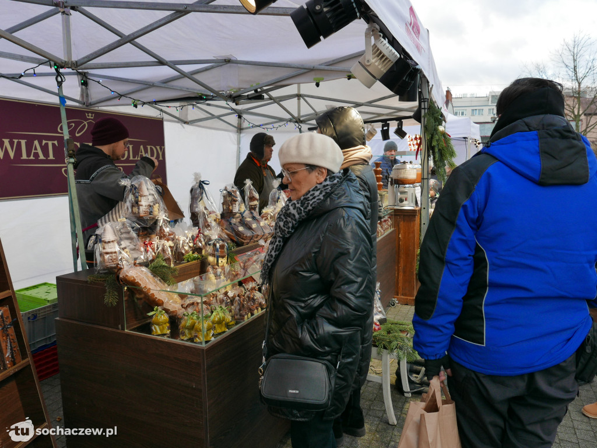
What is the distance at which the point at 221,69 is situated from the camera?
4879 mm

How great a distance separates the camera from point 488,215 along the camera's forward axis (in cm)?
146

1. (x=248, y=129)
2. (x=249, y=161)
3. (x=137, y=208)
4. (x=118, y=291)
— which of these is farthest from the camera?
(x=248, y=129)

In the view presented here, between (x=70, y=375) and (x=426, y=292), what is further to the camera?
(x=70, y=375)

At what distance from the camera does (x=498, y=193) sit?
144cm

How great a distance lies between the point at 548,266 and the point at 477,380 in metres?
0.51

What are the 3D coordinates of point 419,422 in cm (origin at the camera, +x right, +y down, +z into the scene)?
(46, 76, 152)

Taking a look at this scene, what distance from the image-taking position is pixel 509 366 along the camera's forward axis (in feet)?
4.88

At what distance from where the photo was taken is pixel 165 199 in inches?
121

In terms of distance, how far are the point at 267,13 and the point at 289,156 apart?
1.91 m

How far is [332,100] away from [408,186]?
8.22 ft

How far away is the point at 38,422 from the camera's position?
2.04 m

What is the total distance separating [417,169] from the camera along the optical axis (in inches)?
220

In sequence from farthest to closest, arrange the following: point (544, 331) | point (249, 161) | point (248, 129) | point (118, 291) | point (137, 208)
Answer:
point (248, 129) → point (249, 161) → point (137, 208) → point (118, 291) → point (544, 331)

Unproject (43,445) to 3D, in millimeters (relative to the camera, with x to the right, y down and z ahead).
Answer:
(-1296, 1127, 2006)

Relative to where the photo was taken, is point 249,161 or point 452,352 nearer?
point 452,352

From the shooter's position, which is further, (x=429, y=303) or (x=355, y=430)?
(x=355, y=430)

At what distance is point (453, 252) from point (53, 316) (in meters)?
3.47

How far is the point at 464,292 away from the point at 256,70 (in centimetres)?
412

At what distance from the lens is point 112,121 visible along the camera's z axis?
3.20m

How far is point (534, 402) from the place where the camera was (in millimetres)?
1517

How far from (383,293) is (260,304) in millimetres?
2804

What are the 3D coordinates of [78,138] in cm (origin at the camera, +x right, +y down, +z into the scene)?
(-329, -128, 591)
